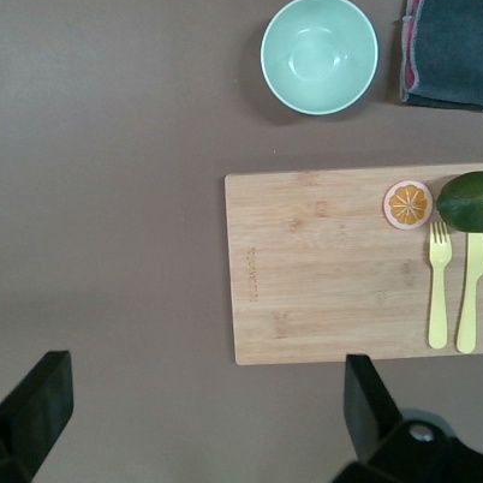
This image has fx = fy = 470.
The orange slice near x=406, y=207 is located 42.2 centimetres from the end effector's fingertips.
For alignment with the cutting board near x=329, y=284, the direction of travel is right.
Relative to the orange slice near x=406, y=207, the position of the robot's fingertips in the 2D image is lower.
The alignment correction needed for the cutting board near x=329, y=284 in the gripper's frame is 11.8 centimetres to the right and 9.0 centimetres down.
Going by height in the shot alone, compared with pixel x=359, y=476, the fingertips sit higher.
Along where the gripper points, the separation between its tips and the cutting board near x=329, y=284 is 38.3 centimetres.
